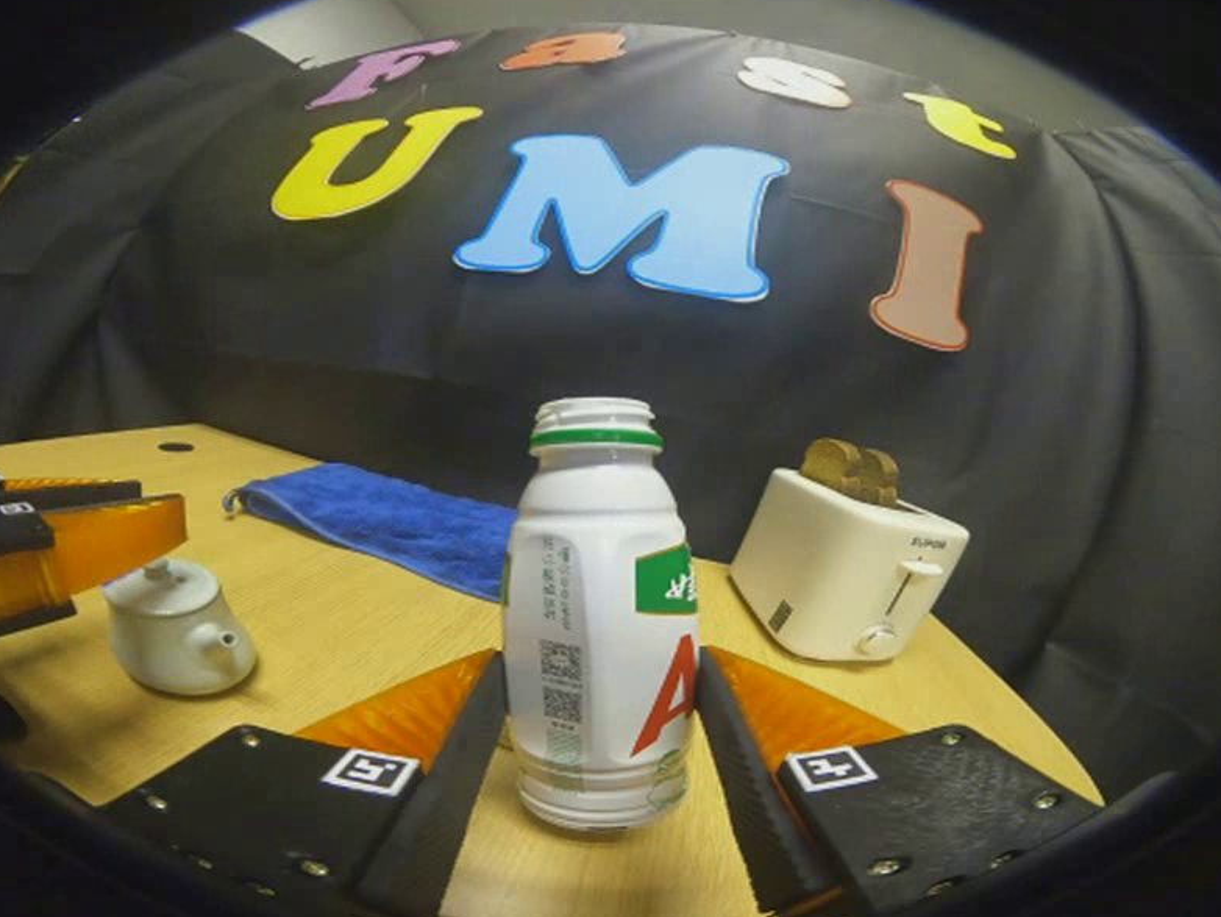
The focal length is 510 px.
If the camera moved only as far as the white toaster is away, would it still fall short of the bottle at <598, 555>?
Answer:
no
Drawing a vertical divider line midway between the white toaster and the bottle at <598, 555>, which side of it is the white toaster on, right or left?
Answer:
right
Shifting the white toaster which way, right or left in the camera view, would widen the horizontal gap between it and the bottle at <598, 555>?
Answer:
right
